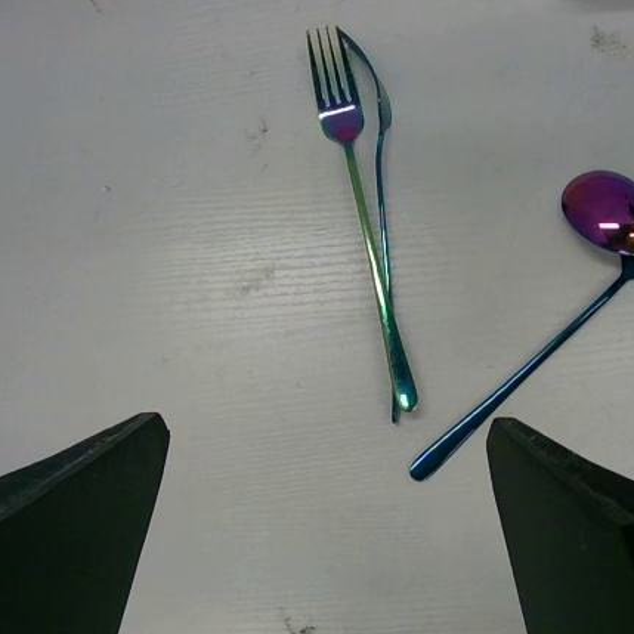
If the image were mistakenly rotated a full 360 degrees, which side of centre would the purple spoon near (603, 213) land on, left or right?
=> right
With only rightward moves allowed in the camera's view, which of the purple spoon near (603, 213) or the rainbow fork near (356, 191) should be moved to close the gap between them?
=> the rainbow fork
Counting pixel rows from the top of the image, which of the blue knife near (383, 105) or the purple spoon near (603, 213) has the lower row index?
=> the blue knife
